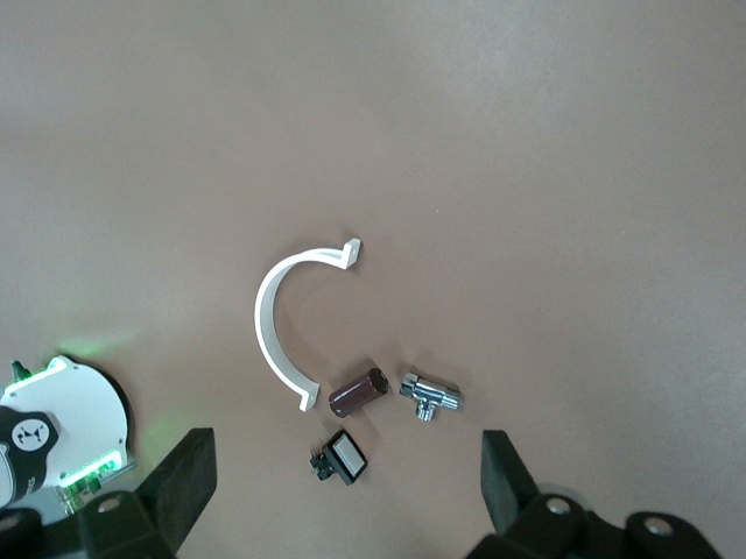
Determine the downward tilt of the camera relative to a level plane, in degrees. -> 65
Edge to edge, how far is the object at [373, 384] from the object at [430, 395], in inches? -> 0.6
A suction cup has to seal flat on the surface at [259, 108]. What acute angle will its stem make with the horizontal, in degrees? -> 90
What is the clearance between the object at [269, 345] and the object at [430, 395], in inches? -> 3.5
